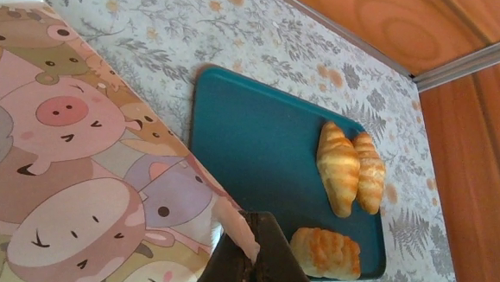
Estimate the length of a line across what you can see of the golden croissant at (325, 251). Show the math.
Physical size ≈ 5.7 cm
Edges: (323, 277), (327, 231)
Apparent size = sqrt((327 - 323)^2 + (277 - 231)^2) = 46 px
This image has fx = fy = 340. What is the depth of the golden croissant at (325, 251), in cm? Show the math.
Depth = focal length * physical size / apparent size = 340 * 5.7 / 46 = 42.1 cm
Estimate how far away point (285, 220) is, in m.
0.47
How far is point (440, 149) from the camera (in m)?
0.86
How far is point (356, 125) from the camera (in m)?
0.64
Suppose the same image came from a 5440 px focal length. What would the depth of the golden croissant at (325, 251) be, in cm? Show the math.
Depth = focal length * physical size / apparent size = 5440 * 5.7 / 46 = 674.1 cm
